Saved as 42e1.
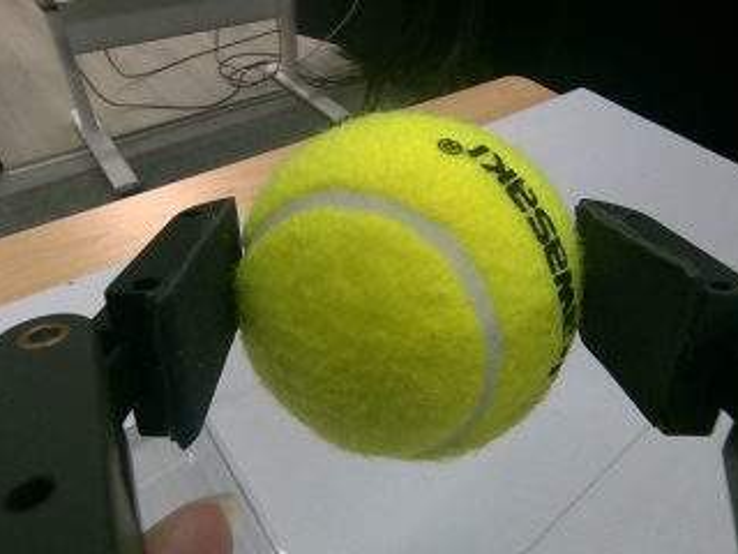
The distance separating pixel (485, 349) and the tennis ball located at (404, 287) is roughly 1.7 cm.
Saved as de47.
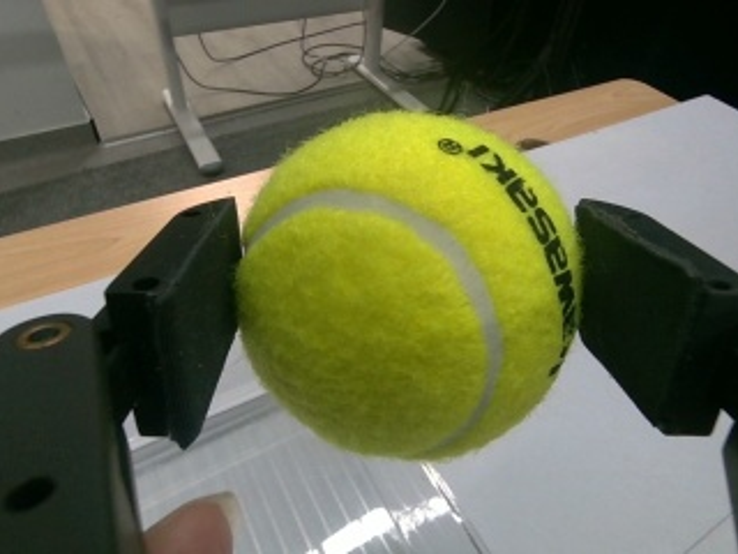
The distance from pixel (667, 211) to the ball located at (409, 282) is 42.5 cm.
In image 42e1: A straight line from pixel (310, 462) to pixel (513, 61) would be 148.4 cm long.
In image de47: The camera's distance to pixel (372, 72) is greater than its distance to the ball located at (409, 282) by 192.3 cm.
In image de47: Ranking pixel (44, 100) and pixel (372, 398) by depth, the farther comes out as pixel (44, 100).
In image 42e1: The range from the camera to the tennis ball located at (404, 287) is 8.2 cm.
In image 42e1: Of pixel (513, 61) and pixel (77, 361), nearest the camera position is pixel (77, 361).
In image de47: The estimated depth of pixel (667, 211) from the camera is 42.2 cm.
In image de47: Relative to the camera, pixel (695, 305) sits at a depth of 7.4 cm.
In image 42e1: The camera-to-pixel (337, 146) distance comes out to 9.4 cm.
